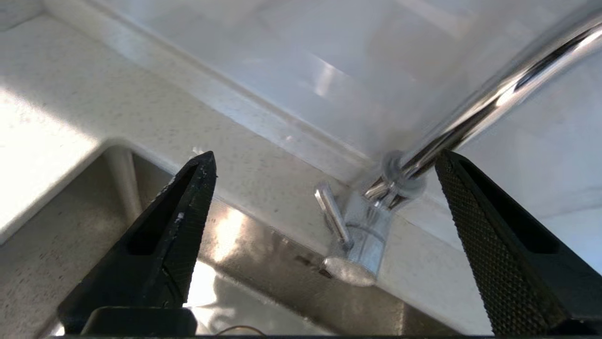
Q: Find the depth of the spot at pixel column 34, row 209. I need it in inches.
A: 10.3 in
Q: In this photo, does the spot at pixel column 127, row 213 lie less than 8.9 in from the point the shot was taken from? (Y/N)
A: N
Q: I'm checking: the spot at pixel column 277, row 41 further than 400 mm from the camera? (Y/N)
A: N
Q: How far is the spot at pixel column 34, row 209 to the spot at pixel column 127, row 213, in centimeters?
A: 15.7 cm
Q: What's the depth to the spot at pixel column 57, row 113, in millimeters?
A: 304 mm
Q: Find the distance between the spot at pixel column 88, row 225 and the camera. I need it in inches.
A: 13.5 in
